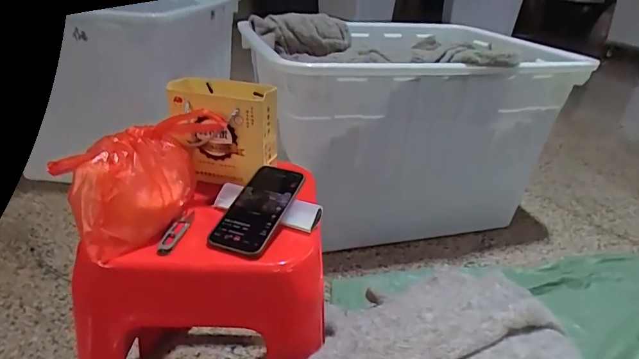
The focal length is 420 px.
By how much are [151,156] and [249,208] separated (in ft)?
0.458

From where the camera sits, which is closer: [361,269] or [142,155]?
[142,155]

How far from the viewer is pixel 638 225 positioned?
145.1 centimetres

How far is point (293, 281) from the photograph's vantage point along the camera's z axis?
1.692 ft

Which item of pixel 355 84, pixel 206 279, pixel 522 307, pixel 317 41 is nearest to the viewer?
pixel 206 279

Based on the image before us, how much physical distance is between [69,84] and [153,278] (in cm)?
119.4

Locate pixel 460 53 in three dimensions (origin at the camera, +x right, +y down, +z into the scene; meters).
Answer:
(0.343, -0.306, 1.023)

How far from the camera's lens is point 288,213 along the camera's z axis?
57.1 cm

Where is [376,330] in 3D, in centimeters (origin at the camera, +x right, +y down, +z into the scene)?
(8.2, 21.5, 59.9)

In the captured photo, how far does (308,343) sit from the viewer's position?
545 millimetres

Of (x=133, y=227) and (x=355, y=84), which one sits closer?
(x=133, y=227)

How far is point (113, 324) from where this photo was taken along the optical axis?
0.526 meters

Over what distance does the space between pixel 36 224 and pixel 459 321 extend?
4.157 feet

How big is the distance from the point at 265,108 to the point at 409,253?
870 mm

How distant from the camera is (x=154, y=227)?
51.5 cm

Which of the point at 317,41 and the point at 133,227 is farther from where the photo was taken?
the point at 317,41

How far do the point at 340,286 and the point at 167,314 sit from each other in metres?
0.697

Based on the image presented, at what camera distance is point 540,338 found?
1.951 ft

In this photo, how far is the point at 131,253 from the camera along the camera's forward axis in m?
0.500

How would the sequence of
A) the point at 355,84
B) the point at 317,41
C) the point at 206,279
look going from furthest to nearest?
the point at 317,41 → the point at 355,84 → the point at 206,279

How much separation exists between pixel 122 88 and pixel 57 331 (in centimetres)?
74.0

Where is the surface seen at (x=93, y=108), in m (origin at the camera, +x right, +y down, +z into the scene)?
(-0.752, -0.236, 1.408)

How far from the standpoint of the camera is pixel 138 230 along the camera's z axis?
1.665ft
